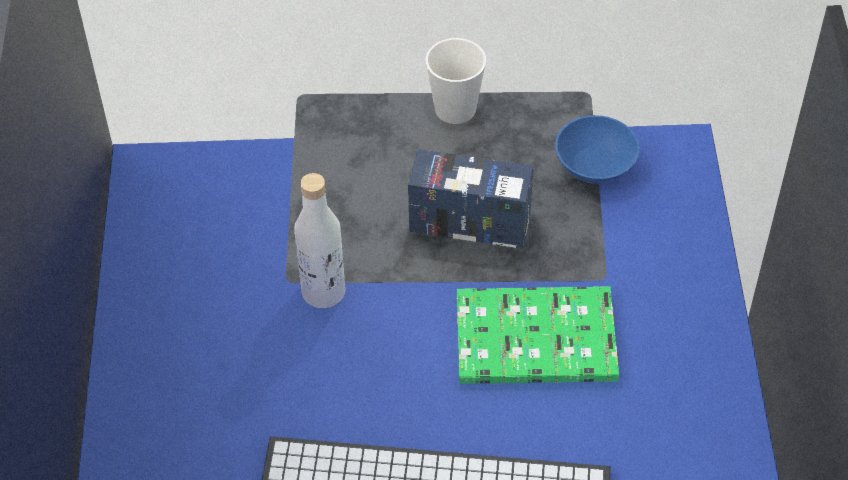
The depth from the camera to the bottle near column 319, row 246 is 7 ft.
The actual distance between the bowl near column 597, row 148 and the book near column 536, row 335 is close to 1 ft.
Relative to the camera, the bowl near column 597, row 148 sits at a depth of 8 ft.
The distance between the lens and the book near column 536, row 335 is 7 ft.
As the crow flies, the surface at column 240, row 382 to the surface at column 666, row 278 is 2 ft.
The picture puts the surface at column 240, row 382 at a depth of 7 ft.
